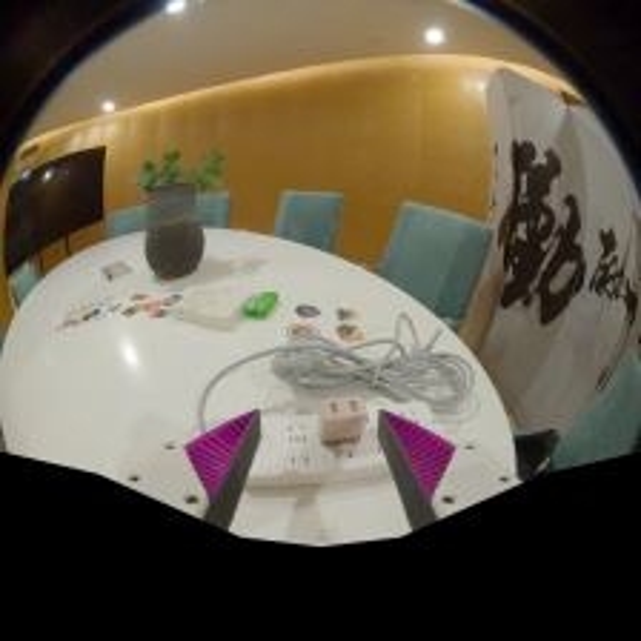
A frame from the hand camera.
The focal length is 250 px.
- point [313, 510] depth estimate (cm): 18.5
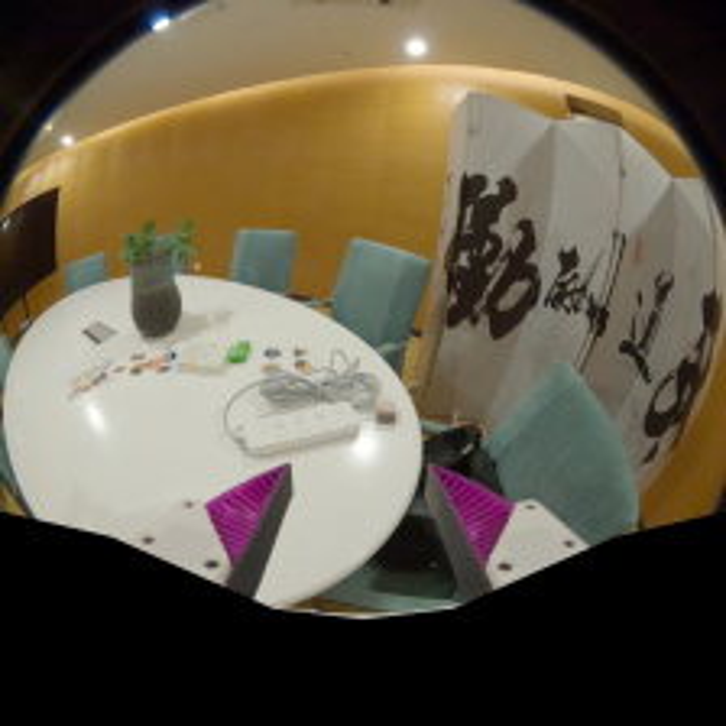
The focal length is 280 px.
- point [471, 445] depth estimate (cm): 64.7
